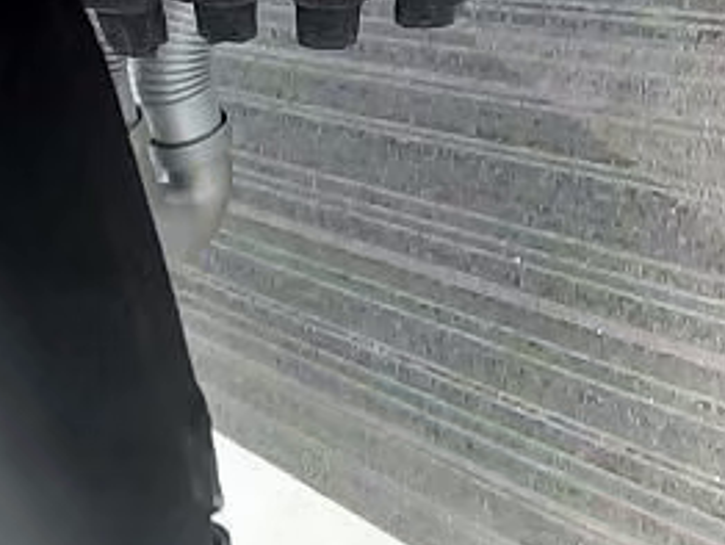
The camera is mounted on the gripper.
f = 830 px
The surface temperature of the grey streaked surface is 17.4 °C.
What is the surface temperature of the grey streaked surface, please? 17.4 °C
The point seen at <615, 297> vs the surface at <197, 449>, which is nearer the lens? the surface at <197, 449>
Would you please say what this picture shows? It shows a close view of a grey, streaked surface with dark parts along the left and top and a silvery ribbed piece at the upper left.
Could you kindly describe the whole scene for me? A grey surface with pale diagonal streaks fills most of the view, with a plain white area at the bottom. A large black shape covers the left side, next to a silver-grey ribbed part with a smooth curved end. Several dark, blunt pieces hang in from the top edge.
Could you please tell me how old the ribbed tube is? Sorry, the photo can't show its age.
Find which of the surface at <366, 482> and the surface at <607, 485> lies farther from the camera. the surface at <366, 482>
